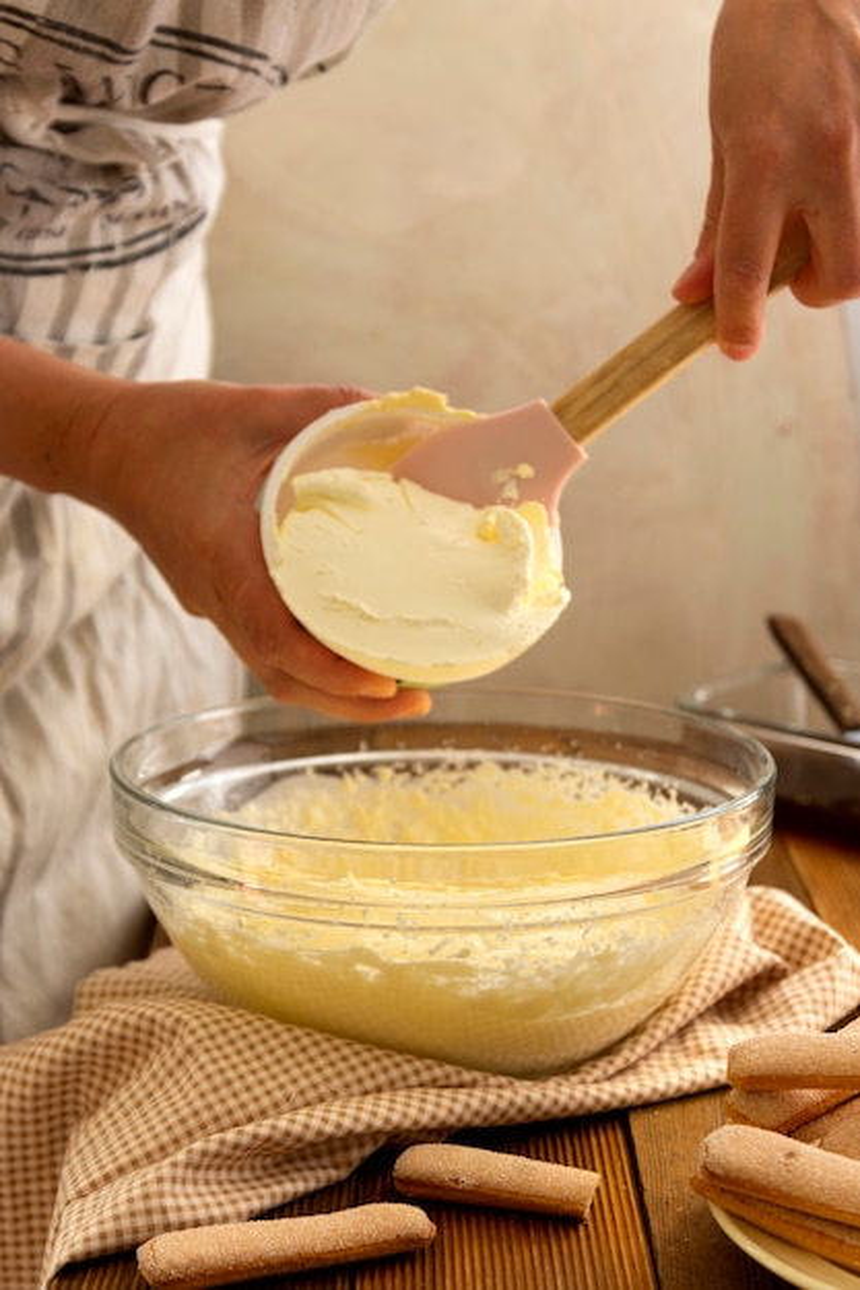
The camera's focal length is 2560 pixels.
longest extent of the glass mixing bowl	0.206 m
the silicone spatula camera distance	0.861 m
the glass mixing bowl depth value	0.812 m
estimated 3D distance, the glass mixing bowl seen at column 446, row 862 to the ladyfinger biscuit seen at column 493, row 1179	0.106 m
